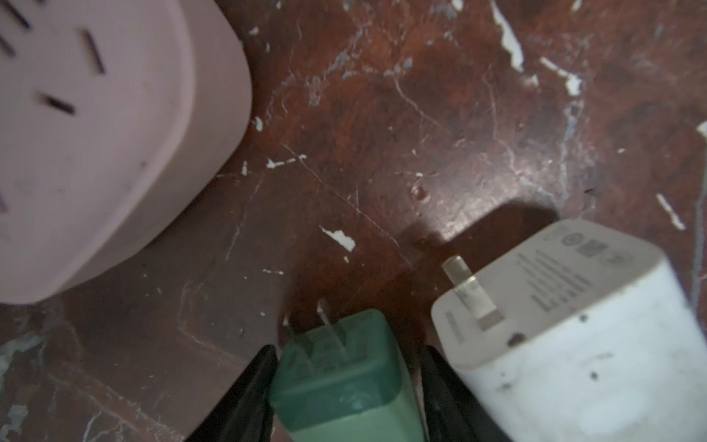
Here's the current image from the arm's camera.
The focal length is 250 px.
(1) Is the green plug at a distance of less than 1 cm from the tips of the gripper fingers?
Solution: no
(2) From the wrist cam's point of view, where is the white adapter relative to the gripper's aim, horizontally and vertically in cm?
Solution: right by 5.2 cm, up by 3.8 cm
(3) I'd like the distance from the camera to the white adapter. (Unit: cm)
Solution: 5.8 cm
